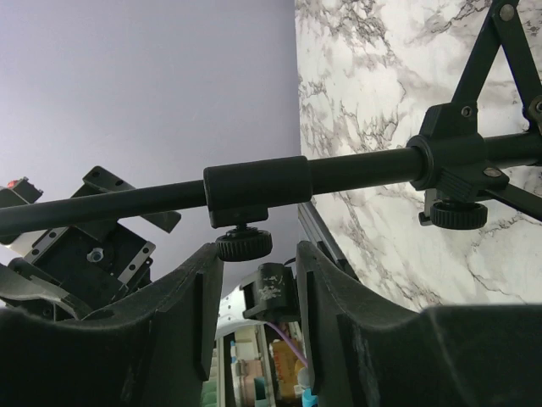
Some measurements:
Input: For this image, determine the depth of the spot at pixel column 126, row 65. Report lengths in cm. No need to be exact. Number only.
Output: 62
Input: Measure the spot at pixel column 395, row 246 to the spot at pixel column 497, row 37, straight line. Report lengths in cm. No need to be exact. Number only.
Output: 23
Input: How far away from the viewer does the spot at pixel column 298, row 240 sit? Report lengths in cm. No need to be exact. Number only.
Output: 85
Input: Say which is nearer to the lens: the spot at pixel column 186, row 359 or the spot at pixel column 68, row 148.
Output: spot at pixel column 186, row 359
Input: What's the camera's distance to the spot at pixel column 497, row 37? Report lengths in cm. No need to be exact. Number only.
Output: 13
